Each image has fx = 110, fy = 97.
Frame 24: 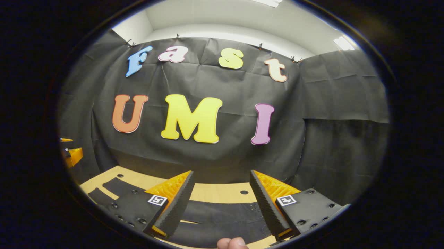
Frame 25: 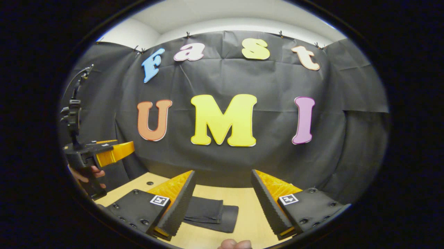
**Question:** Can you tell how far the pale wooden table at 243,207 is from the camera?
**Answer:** It's 425mm away.

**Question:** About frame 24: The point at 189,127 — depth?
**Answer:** Its depth is about 606mm.

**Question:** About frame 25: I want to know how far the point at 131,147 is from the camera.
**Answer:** It's 611mm away.

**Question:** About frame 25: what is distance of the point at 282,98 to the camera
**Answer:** Estimated at 526mm.

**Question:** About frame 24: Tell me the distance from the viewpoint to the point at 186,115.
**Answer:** Maybe 603mm.

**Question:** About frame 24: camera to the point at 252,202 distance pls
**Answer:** The depth is 475mm.

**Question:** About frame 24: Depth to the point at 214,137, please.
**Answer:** Somewhere near 635mm.

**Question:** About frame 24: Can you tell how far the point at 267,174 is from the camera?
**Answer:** I'd say 750mm.

